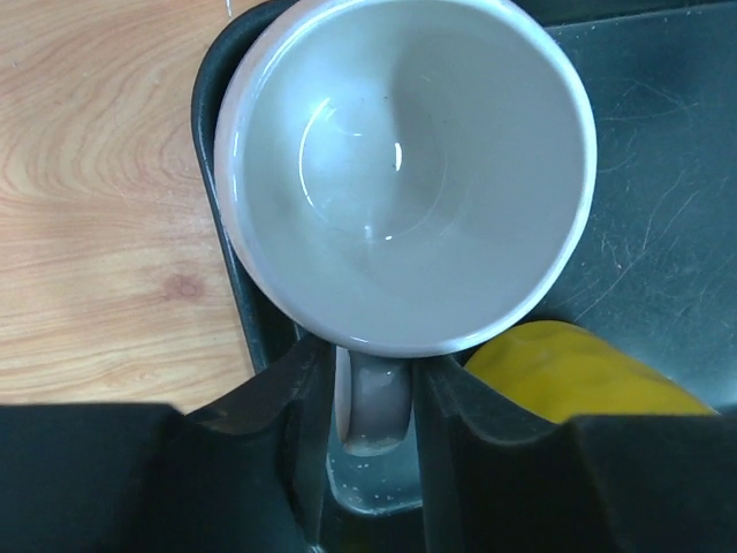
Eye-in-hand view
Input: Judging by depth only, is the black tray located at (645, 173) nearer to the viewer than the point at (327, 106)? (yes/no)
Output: No
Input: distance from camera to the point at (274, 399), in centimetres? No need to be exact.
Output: 8 cm
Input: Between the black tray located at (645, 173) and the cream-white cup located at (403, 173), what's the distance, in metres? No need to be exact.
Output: 0.13 m
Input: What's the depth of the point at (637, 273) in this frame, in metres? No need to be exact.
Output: 0.21 m
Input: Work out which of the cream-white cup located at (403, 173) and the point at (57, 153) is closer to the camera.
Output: The cream-white cup located at (403, 173)
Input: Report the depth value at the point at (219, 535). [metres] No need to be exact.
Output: 0.05 m
